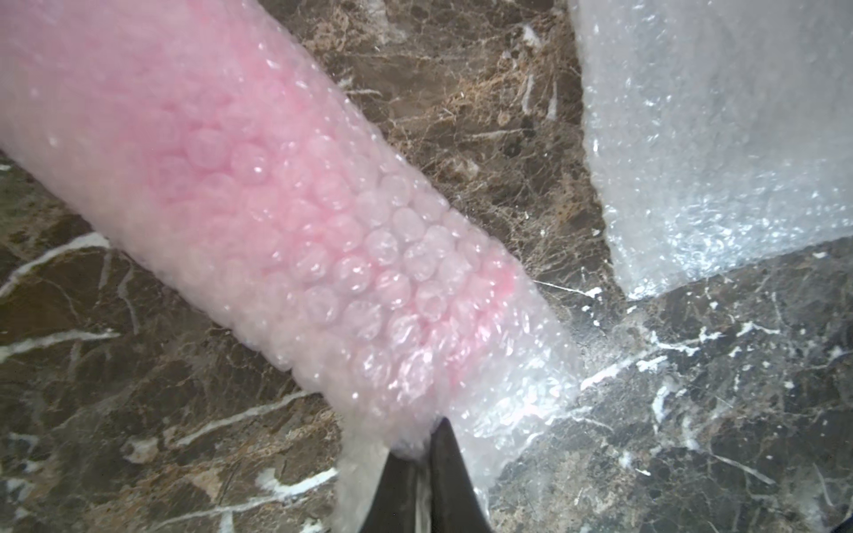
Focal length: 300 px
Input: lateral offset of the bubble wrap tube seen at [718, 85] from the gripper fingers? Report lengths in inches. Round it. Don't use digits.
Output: right seven inches
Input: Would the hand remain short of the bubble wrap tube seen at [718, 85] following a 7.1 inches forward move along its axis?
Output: nope
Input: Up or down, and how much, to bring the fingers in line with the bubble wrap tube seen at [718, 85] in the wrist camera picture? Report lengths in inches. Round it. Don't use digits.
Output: up four inches
